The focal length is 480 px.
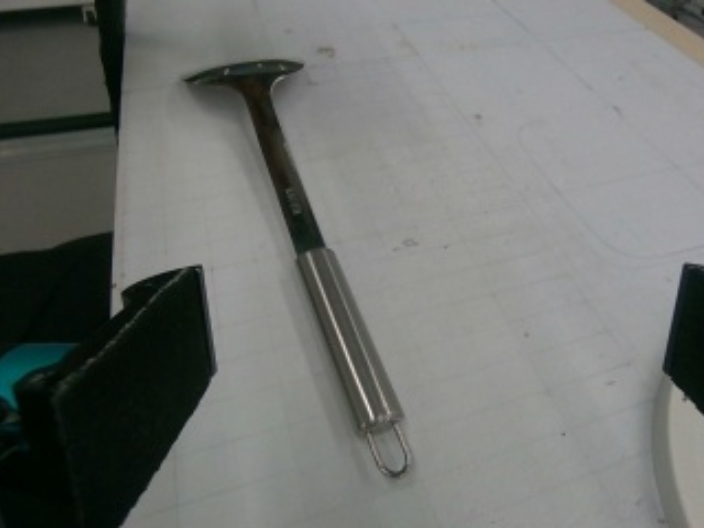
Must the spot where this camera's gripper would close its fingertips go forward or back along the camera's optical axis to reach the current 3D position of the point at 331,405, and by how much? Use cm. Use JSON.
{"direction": "forward", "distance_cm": 10.5}

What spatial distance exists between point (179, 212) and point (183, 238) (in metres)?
0.023

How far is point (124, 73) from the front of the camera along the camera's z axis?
0.403m

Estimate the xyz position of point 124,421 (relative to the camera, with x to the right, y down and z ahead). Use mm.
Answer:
(-31, 22, 68)

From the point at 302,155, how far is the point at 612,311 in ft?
0.717

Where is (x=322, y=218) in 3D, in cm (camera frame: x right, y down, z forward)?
(-1.7, -2.7, 29.3)

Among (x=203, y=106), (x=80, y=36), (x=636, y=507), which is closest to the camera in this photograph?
(x=636, y=507)

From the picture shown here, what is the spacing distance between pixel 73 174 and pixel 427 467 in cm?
137.2

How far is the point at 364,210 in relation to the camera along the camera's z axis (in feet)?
0.977

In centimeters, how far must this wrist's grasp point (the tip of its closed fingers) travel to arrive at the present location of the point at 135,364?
6.4

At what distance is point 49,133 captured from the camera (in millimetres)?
1394

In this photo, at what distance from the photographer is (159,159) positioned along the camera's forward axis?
0.331 metres

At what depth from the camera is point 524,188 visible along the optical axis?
31.0cm

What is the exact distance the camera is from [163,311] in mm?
78

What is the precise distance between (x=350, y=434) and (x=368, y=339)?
0.144ft

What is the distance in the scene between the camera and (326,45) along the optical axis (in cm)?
43.7

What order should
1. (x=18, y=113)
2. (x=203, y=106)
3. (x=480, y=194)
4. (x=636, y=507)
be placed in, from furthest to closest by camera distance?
(x=18, y=113), (x=203, y=106), (x=480, y=194), (x=636, y=507)

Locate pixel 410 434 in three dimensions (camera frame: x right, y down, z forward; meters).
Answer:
(0.026, 0.075, 0.207)

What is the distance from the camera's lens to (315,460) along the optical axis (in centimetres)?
20.1

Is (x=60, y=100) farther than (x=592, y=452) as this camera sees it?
Yes

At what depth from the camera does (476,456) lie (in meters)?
0.201

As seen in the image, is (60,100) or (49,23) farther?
(49,23)

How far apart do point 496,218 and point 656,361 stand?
0.119 m

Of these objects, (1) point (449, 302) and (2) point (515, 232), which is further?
(2) point (515, 232)

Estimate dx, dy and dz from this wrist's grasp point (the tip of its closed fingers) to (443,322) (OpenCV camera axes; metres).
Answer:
(0.030, 0.024, 0.133)

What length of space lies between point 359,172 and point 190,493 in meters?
0.211

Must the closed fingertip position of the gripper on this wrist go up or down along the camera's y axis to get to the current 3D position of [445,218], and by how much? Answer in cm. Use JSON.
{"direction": "up", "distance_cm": 3.4}
